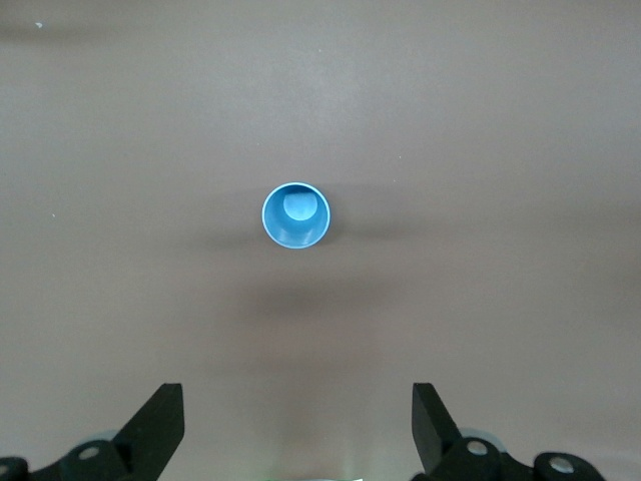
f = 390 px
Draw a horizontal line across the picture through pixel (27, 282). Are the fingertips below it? yes
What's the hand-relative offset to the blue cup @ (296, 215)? 2.8 cm left, 6.9 cm up, 39.8 cm forward
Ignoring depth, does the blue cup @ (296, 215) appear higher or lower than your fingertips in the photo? higher
